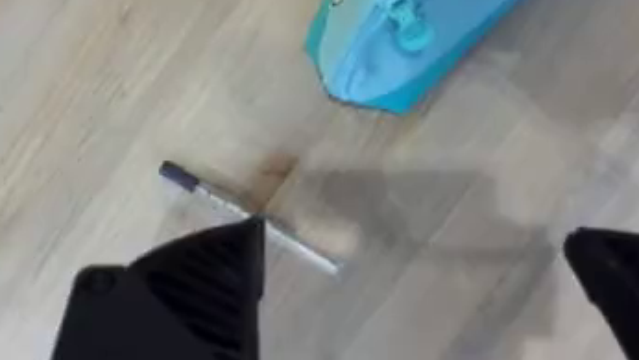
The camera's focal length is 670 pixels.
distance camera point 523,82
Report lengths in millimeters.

420 millimeters.

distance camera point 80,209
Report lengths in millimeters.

415 millimeters.

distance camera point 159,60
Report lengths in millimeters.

424 millimeters.

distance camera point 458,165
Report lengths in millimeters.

415 millimeters.

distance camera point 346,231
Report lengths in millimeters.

412 millimeters.

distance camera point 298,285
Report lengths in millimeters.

409 millimeters.

